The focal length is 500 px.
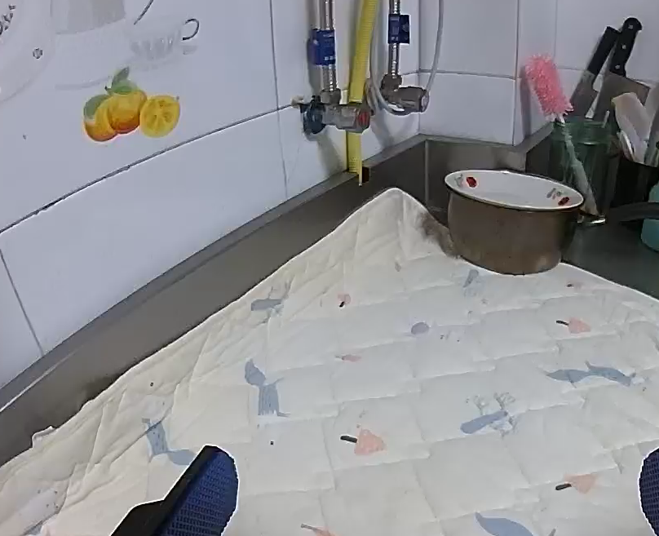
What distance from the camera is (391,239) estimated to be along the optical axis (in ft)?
2.272

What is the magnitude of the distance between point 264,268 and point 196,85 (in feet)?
0.686

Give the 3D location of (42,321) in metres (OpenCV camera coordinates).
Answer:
(-0.242, 0.037, 0.368)

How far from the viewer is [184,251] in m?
0.485

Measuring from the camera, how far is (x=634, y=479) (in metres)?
0.316

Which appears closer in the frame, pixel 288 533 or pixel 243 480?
pixel 288 533

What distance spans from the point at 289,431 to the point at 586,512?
0.255 meters

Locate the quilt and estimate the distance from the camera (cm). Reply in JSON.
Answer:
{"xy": [400, 435], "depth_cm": 40.3}

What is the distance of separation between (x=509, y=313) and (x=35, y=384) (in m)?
0.479

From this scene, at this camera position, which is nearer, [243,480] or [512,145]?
[243,480]

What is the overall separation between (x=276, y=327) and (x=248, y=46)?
0.302 m

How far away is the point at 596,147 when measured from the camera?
0.686 metres

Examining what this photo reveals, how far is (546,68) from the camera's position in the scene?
0.650 m

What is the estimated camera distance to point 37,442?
33.0 centimetres

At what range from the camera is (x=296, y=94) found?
562mm

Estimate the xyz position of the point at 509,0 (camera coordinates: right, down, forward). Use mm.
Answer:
(238, -395, 623)

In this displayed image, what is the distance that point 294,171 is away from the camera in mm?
595

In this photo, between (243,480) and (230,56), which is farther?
(230,56)
